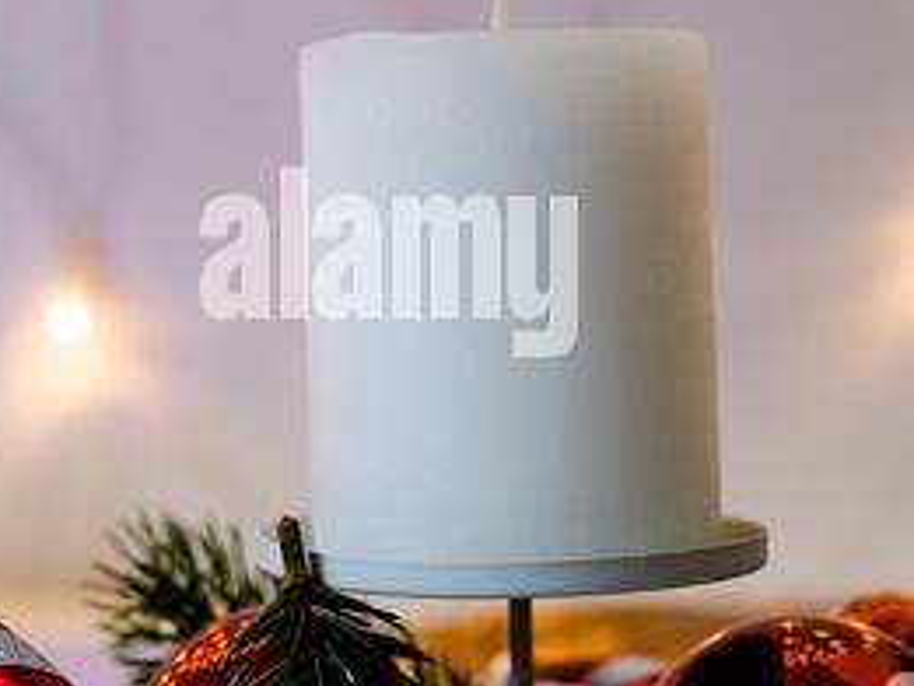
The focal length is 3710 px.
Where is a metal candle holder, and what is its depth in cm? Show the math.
Pixel: (541, 586)
Edge pixels: (267, 572), (765, 561)
Size in the image = sqrt((765 - 267)^2 + (572 - 561)^2) = 498 px
Actual size ≈ 8.2 cm
Depth = focal length * actual size / size in the image = 3710 * 8.2 / 498 = 61.1 cm
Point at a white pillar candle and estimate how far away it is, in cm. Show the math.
Pixel: (464, 383)
Edge pixels: (499, 593), (527, 33)
Size in the image = sqrt((527 - 499)^2 + (593 - 33)^2) = 561 px
Actual size ≈ 9.4 cm
Depth = focal length * actual size / size in the image = 3710 * 9.4 / 561 = 62.2 cm
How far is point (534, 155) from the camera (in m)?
0.616
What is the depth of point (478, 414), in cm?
61.6
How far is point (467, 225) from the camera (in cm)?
61.6
